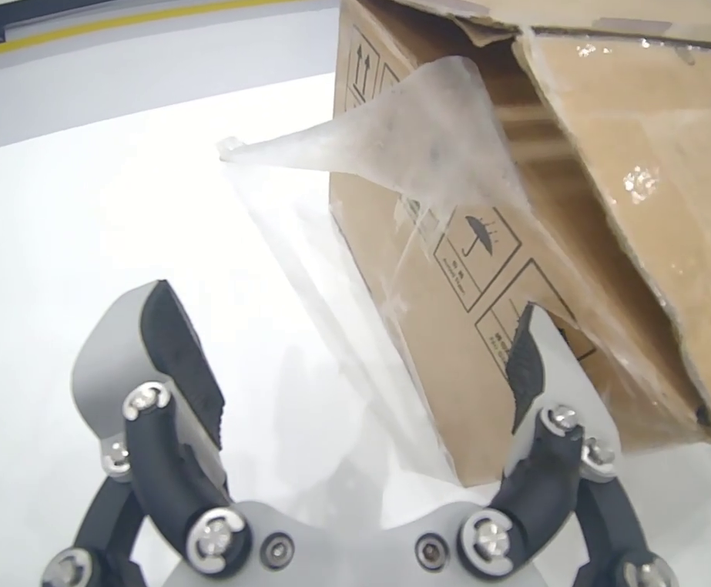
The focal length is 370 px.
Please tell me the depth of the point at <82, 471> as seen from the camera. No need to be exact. I'd say 20 cm.
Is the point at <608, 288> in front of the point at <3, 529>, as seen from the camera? Yes.
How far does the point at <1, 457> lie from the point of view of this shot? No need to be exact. Estimated at 20 cm.
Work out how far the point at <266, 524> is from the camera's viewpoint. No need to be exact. 6 cm from the camera.
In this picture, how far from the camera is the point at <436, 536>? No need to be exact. Around 6 cm.
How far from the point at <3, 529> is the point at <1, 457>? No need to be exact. Approximately 4 cm.
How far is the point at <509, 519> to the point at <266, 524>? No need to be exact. Roughly 4 cm in a straight line.
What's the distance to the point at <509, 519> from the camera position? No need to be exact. Approximately 7 cm.
